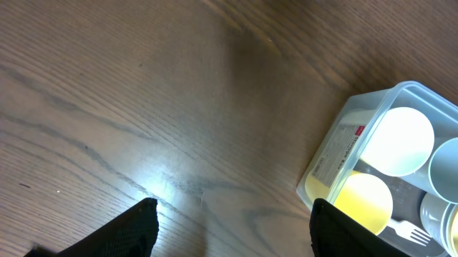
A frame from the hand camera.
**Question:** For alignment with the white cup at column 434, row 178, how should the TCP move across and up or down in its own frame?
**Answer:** You'd move 233 mm right and 94 mm down.

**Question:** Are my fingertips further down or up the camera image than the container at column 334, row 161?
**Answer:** In the camera image, the fingertips appear further down.

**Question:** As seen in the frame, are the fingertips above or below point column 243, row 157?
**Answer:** In the frame, the fingertips are below point column 243, row 157.

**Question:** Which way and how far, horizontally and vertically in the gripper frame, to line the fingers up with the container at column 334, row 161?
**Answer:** You'd move 120 mm right and 80 mm down.

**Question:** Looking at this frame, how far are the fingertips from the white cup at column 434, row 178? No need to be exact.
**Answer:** 288 mm away.

